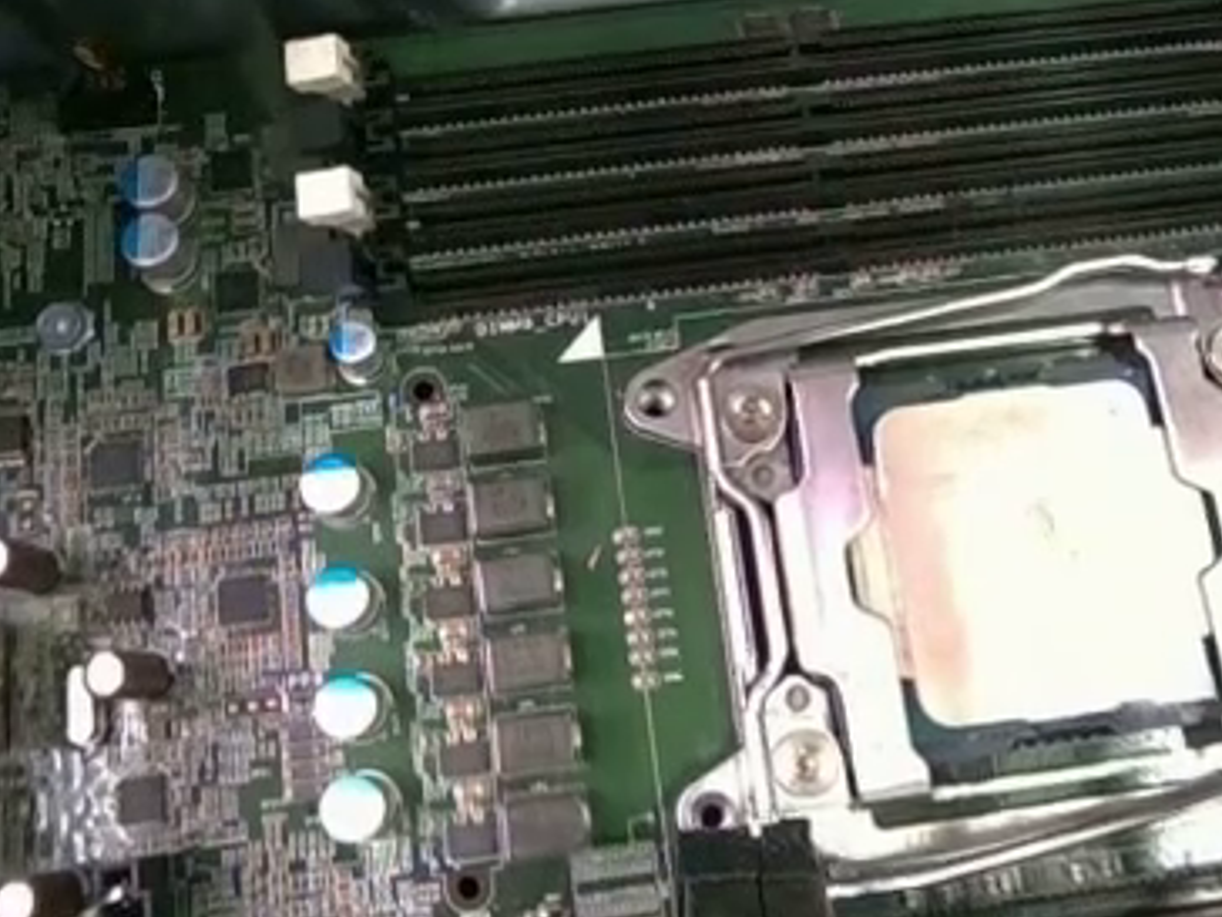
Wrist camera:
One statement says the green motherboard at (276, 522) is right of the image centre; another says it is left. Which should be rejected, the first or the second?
The first.
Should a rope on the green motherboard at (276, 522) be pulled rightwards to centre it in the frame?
Yes.
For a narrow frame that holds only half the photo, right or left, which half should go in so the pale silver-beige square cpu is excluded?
Left.
